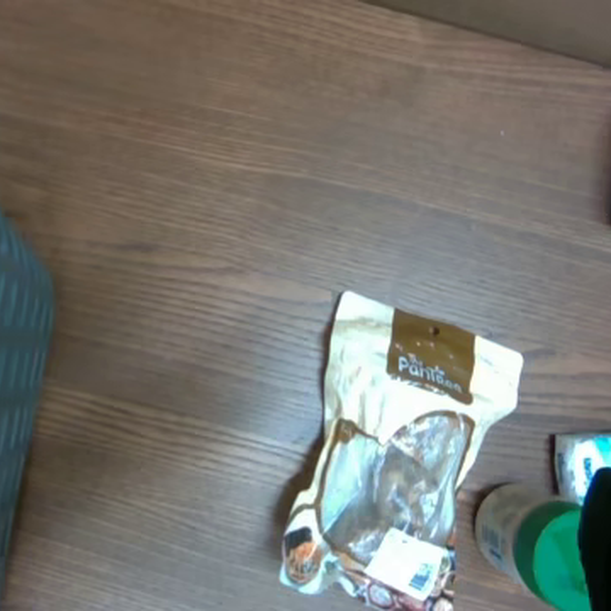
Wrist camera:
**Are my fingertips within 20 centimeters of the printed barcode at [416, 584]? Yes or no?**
No

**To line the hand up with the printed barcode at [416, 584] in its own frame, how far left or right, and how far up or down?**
Right 11.7 centimeters; down 27.4 centimeters

